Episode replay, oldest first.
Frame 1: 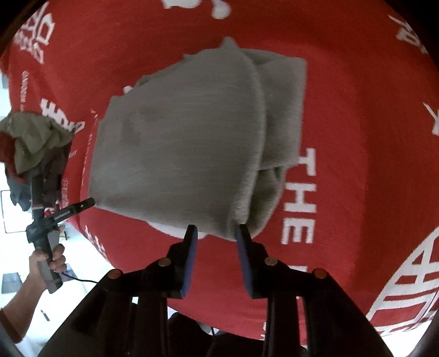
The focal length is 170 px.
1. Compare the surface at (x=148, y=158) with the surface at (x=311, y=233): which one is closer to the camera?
surface at (x=311, y=233)
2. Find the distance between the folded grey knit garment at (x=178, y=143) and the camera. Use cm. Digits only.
18.8
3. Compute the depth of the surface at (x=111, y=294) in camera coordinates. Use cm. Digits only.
5.2
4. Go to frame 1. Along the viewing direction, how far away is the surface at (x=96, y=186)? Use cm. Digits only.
29.5
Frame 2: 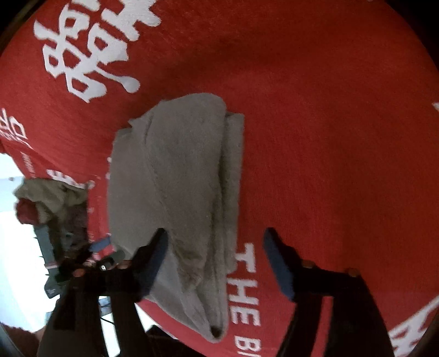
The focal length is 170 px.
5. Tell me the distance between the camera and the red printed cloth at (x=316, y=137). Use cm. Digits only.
12.2
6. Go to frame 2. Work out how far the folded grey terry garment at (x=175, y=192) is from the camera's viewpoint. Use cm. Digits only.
15.1
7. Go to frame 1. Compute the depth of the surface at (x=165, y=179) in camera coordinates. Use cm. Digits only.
19.5
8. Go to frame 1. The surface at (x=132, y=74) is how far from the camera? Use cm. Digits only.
26.0
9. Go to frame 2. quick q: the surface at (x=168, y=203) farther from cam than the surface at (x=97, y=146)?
No.
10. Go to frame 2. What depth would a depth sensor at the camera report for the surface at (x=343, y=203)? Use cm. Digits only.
10.8
